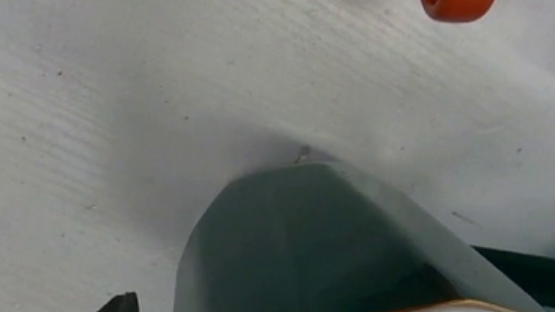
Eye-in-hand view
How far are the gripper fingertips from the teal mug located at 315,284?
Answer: 4.7 cm.
